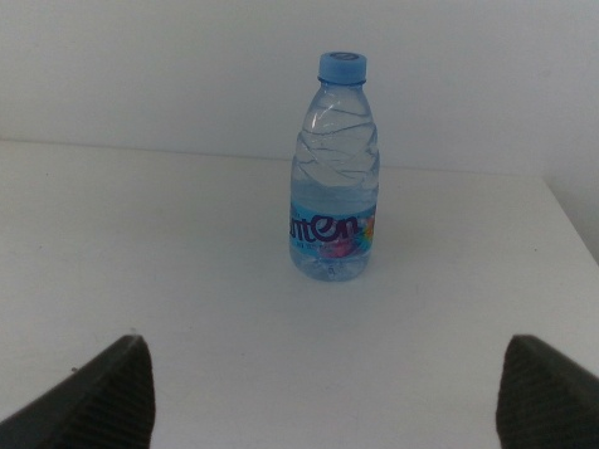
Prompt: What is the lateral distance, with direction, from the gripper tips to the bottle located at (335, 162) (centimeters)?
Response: 2.0cm right

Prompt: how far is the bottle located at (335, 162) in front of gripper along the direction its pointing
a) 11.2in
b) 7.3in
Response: a

